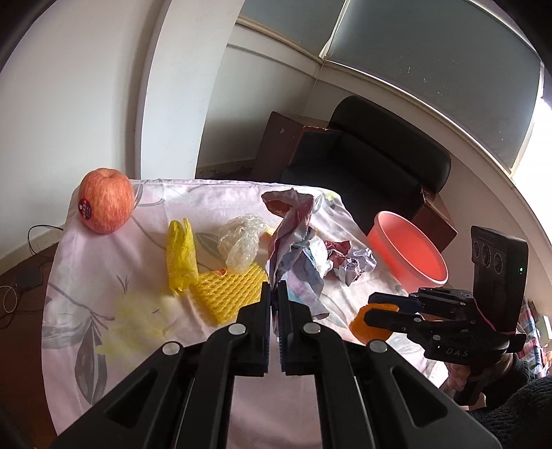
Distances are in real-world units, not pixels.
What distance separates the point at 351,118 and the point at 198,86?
910 mm

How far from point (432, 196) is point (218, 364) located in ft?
3.633

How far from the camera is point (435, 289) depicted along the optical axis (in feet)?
0.622

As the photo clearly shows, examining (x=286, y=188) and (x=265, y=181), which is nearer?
(x=286, y=188)

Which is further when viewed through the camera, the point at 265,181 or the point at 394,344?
the point at 265,181

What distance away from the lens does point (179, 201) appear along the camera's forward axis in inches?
11.84

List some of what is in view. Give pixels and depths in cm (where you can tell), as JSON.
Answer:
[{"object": "yellow bag", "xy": [180, 256], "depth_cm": 19.8}, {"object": "black armchair", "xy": [373, 166], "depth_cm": 106.2}, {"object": "red apple", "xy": [105, 200], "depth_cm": 18.1}, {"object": "pink bin", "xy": [409, 256]}]

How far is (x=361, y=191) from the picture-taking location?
3.171 feet

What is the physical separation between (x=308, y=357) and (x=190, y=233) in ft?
0.660

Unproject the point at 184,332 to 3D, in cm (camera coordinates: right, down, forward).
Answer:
(-8.6, 9.2, 17.4)

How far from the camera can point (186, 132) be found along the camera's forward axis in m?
0.723

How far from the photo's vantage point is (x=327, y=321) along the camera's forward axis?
239 mm

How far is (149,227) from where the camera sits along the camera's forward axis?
0.247 meters

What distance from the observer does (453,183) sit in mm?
975

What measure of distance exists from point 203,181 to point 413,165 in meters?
1.151

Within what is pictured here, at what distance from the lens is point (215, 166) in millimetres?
1272

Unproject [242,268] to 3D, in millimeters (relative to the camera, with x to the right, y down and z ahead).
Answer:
(-34, 35, 217)

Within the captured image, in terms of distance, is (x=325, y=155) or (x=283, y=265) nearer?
(x=283, y=265)
